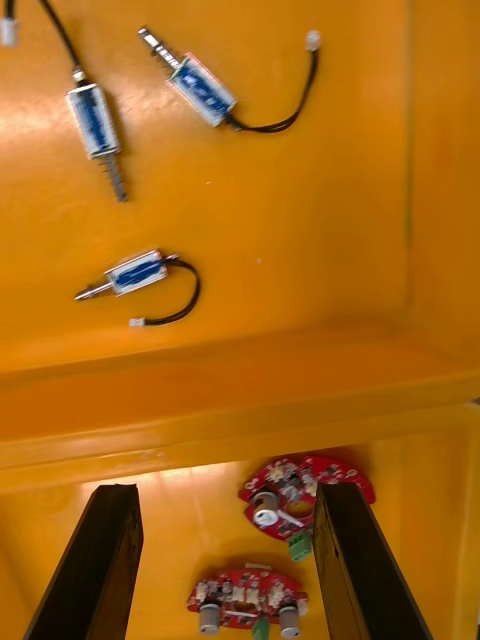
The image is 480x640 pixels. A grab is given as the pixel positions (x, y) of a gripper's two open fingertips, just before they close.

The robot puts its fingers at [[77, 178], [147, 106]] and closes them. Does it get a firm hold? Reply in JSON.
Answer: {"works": true}

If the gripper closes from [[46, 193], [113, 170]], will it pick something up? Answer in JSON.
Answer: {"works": false, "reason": "finger_hits_object"}

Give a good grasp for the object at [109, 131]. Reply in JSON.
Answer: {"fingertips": [[73, 159], [143, 139]]}

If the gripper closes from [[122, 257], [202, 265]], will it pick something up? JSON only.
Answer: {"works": false, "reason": "finger_hits_object"}

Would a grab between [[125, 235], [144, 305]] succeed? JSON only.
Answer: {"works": true}

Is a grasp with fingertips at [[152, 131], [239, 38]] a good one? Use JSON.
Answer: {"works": true}

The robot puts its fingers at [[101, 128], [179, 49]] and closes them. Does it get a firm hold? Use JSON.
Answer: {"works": false, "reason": "blocked"}

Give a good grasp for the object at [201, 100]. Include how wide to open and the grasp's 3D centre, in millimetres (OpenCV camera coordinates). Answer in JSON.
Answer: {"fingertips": [[171, 118], [223, 57]], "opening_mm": 37, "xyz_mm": [-16, -107, 188]}

